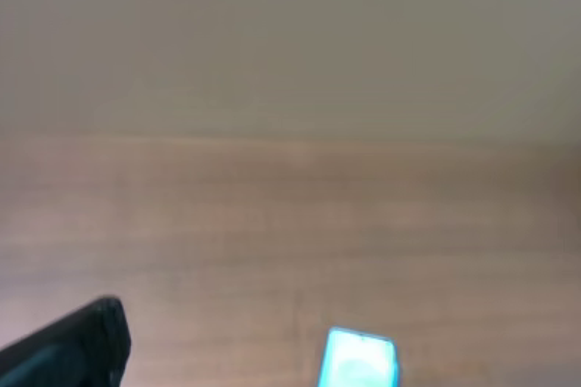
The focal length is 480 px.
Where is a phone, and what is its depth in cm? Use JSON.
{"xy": [359, 373], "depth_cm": 45.5}
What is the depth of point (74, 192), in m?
0.59
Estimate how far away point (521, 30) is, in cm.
69.2
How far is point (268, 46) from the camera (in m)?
0.64
